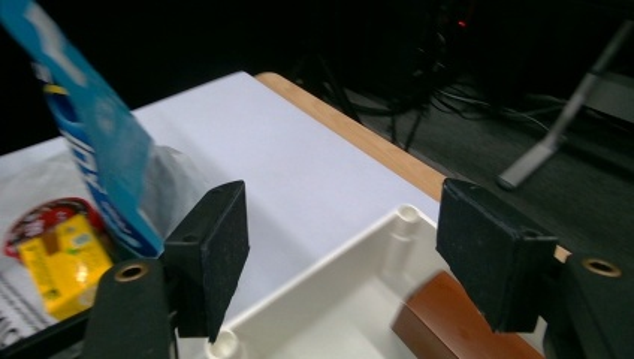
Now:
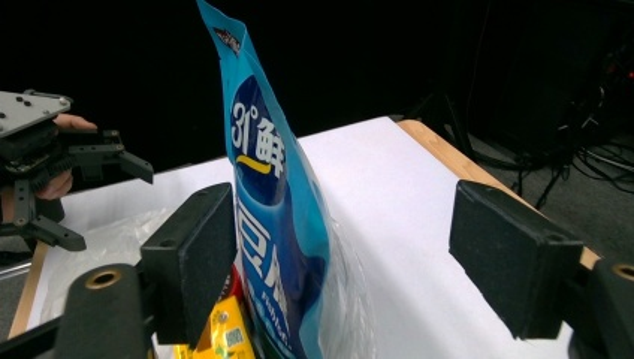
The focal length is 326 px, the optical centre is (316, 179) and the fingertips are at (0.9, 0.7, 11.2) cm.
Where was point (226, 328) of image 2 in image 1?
[73, 235]
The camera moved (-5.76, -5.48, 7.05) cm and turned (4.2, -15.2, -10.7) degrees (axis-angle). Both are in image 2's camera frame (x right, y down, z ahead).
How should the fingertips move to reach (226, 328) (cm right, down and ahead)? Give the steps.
Same point in image 1: (73, 235)
Lens distortion: small
With the camera's turn undone = (73, 235) rotated by (-4.2, 15.2, 10.7) degrees = (179, 217)
Shift in y = 217 - 328 = -111 px
Pixels from centre = 217 - 179 = 38 px
Depth = (focal length × move down - pixels from centre × move ahead) / shift = (326 × (-5.48) - 38 × 7.05) / (-111) = (-1786.48 - 267.9) / (-111) = -2054.38 / (-111) = 18.5 cm
Right of the camera = (x - centre x) × depth / focal length = (226 - 316) × 18.5 / 326 = -5.1 cm
Down from the camera = (y - centre y) × depth / focal length = (328 - 179) × 18.5 / 326 = 8.5 cm
Offset = (right, down, depth) - fingertips = (-5.1, 8.5, 18.5) - (0.9, 0.7, 11.2) = (-6.0, 7.8, 7.3) cm
If I closed now, would that point be between the fingertips? no
